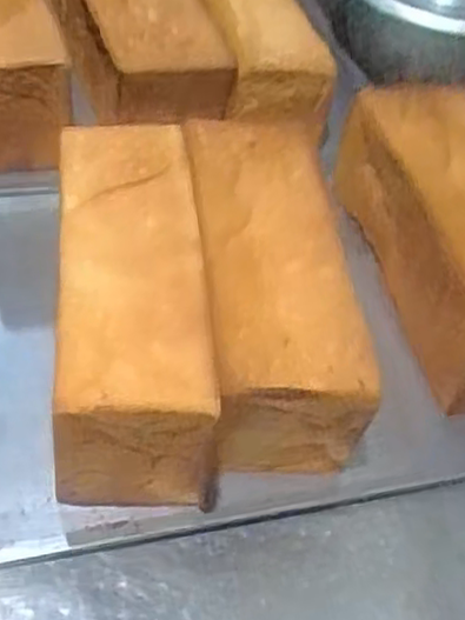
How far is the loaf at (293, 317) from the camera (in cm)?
56.8
